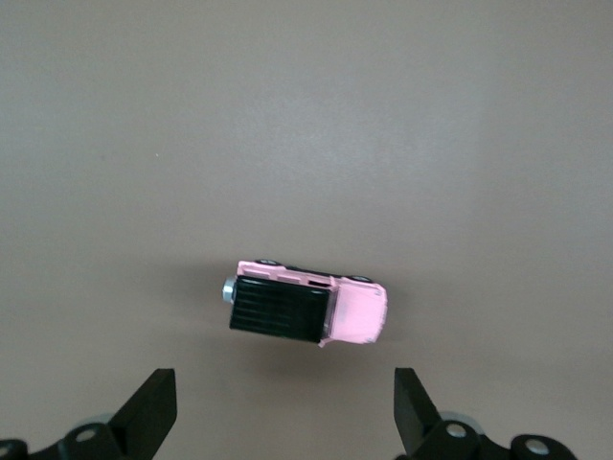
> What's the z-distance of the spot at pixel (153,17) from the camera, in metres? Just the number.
0.307
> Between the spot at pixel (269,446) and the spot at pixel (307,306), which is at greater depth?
spot at pixel (269,446)
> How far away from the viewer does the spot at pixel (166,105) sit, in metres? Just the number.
0.312
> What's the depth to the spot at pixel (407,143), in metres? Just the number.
0.313
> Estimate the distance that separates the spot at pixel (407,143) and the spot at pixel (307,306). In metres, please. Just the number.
0.159
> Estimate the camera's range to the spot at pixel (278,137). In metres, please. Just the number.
0.314
